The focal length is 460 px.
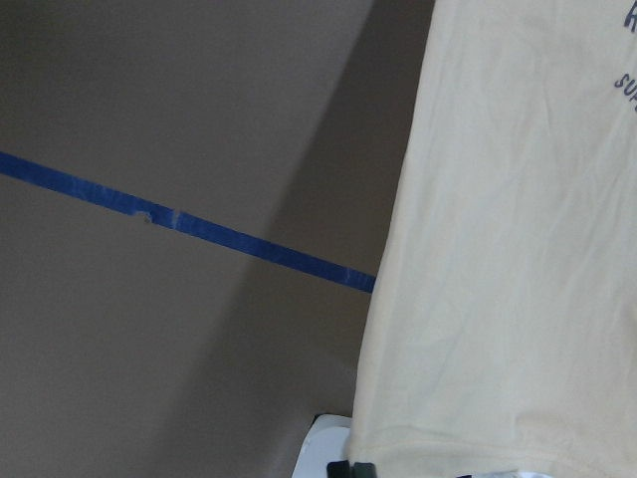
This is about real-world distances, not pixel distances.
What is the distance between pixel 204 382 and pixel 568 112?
0.26 metres

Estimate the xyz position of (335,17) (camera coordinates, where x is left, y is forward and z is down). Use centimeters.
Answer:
(-0.9, 23.8, -11.5)

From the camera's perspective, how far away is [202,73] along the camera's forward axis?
23.2 cm

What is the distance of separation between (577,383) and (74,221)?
0.31m

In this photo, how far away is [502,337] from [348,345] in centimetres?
8.8

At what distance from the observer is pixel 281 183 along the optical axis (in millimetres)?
248

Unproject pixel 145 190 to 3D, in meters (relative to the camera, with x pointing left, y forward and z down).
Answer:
(0.089, 0.237, -0.026)

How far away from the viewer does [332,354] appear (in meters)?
0.27

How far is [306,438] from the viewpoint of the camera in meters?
0.27

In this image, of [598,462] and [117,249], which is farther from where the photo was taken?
[598,462]

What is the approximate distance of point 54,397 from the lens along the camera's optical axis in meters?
0.25

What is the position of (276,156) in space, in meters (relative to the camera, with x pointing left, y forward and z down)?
(0.023, 0.245, -0.045)

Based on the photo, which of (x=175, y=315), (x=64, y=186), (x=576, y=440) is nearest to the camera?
(x=64, y=186)

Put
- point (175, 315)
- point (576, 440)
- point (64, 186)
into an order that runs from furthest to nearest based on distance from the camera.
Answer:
point (576, 440), point (175, 315), point (64, 186)

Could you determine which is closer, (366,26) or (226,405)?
(366,26)

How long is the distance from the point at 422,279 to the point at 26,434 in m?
0.23

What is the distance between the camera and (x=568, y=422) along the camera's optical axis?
290 millimetres

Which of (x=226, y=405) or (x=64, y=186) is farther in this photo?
(x=226, y=405)

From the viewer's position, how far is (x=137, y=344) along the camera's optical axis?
0.25m

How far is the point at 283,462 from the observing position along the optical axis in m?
0.27

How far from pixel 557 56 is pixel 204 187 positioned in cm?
20.6

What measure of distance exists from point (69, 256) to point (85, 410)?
0.09m

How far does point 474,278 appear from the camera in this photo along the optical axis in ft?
0.82
